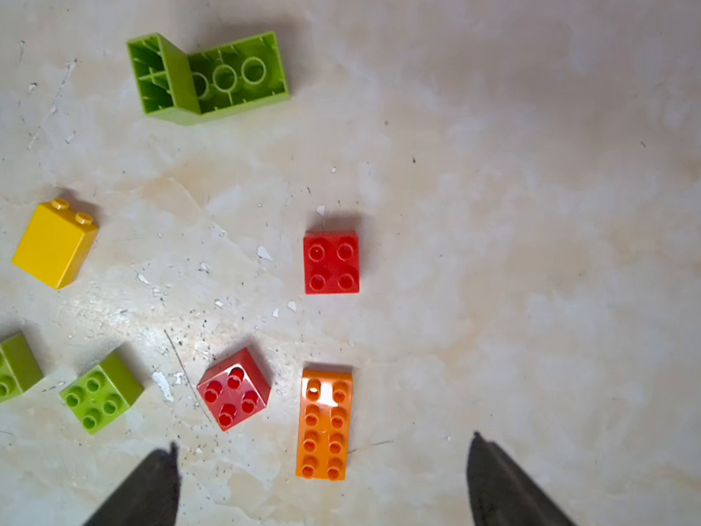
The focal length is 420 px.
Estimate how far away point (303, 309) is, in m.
0.264
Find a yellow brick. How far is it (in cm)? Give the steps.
Position in the image: (59, 235)
Opposite edges: (37, 278), (72, 210)
Span in pixels = sqrt((72 - 37)^2 + (278 - 210)^2) = 76 px
Actual span ≈ 4.3 cm
Depth = focal length * actual span / span in pixels = 420 * 4.3 / 76 = 23.8 cm
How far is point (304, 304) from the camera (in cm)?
26.3
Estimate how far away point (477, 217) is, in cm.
25.4
